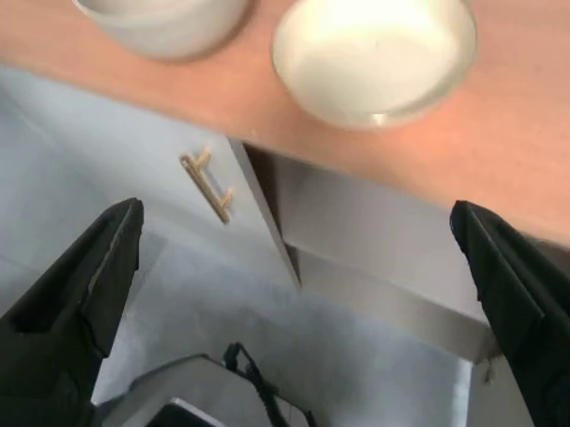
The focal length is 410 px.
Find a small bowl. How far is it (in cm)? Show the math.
Location: (374, 56)
Edge pixels: (273, 64), (471, 64)
Size in the image = 471 - 273 = 198 px
Physical size ≈ 14.5 cm
Distance from the camera = focal length × physical size / size in the image = 410 × 14.5 / 198 = 30.0 cm
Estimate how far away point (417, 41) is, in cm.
32.4
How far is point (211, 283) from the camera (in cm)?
110.4
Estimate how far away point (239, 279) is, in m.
1.093
